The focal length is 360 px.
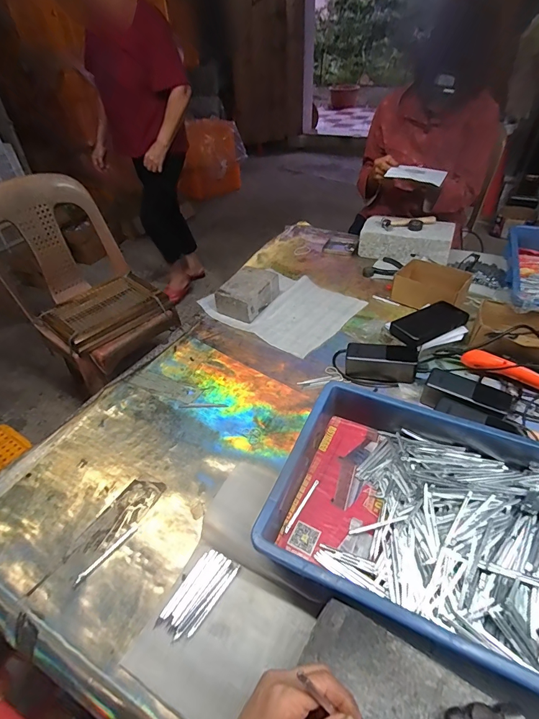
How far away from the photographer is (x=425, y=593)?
41.4cm

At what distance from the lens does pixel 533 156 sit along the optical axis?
202.0 cm

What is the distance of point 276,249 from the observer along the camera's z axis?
1.110m

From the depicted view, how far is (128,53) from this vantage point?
1.225m

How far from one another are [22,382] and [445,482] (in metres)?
1.551

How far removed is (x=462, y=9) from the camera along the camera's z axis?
90.6cm

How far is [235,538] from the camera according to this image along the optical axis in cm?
48.4

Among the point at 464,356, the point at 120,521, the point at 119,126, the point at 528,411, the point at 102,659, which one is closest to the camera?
the point at 102,659

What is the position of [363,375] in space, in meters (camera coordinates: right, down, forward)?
(0.181, 0.032, 0.699)

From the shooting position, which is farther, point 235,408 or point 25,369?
point 25,369

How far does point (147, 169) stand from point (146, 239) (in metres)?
0.751

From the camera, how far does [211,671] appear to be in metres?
0.396

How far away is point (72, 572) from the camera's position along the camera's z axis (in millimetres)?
469

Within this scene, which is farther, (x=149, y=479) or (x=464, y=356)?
(x=464, y=356)

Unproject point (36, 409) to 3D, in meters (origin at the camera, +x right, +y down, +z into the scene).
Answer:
(-0.853, 0.183, 1.330)

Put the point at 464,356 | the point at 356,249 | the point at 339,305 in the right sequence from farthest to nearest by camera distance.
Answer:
the point at 356,249, the point at 339,305, the point at 464,356

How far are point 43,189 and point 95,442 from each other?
2.773 feet

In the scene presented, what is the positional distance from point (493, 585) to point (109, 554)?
1.552 feet

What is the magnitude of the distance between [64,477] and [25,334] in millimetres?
1295

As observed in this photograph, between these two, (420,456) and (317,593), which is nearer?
(317,593)

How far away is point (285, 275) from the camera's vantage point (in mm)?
1018

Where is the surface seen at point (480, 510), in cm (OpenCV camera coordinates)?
(27.2, 19.4, 46.7)

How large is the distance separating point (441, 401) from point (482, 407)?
2.37 inches
